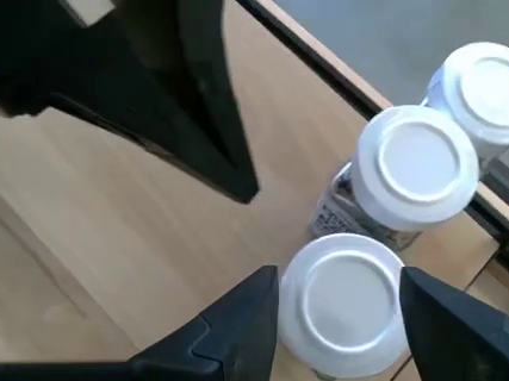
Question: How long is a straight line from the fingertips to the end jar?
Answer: 0.014 metres

